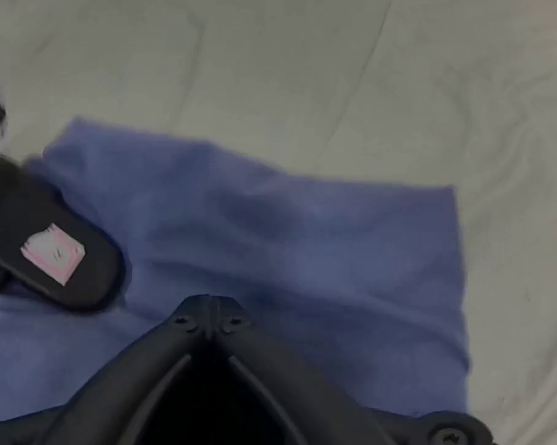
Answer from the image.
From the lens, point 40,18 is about 14.0 inches away.
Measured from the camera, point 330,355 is 5.3 inches away.
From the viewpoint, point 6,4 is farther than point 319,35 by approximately 6.1 inches.
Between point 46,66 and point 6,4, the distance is 16.9 inches.
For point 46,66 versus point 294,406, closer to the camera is point 294,406.
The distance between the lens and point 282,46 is 10.6 inches.
